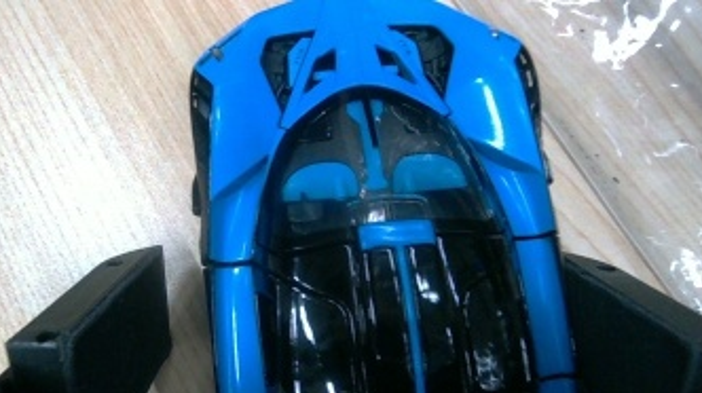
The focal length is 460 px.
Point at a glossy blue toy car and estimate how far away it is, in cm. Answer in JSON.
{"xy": [396, 368], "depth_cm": 6.7}
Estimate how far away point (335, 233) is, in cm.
7.1
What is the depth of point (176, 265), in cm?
10.5
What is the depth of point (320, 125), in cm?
7.6
